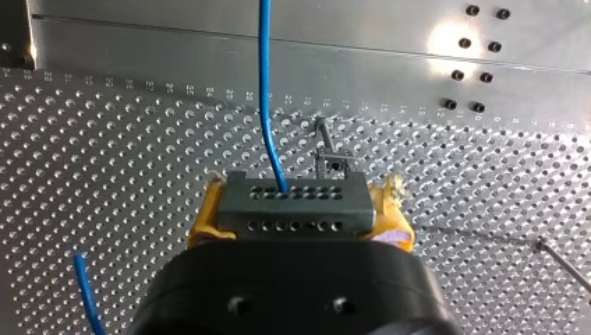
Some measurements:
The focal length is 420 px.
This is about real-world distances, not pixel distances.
> How distant is point (247,52) from point (551,263)? Round it. Tell me briefly.
Somewhere around 44 cm.
> With point (324,197) as zero, what's the depth of point (82,193)? Round it. Tell me briefly.
Approximately 35 cm.
> Find the depth of point (495,87). Round it. Tell me briefly.
The camera is 43 cm from point (495,87).
> How far is point (247,52) from me, looking through this camera? Round it. Tell me briefly.
Roughly 41 cm from the viewpoint.
> What is the depth value of point (31,84)? Round it. Tell me briefly.
Estimated at 42 cm.
> So how far is point (324,197) from point (495,87)? Round it. Tell me briefly.
Around 38 cm.
